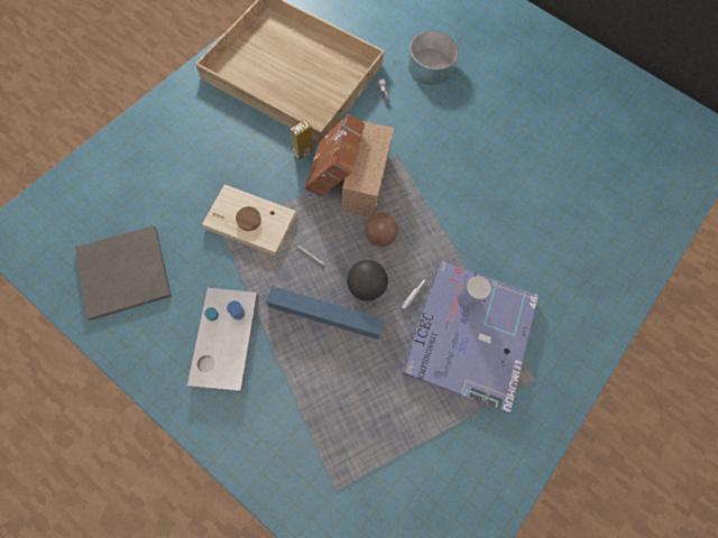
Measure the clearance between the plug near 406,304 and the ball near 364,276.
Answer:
0.029 m
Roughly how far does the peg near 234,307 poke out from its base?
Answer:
0.023 m
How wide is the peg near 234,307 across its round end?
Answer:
0.016 m
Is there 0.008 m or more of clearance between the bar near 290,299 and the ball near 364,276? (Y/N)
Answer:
Y
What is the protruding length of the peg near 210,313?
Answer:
0.009 m
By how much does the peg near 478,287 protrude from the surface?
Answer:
0.045 m
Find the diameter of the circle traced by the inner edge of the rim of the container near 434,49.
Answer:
0.068 m
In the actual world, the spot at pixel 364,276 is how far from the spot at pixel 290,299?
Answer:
0.090 m
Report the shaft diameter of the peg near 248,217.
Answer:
0.031 m
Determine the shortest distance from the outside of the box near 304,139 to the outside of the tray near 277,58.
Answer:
0.011 m
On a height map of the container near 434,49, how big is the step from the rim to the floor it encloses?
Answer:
0.029 m
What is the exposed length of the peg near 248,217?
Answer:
0.008 m
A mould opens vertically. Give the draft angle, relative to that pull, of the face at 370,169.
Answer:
90°
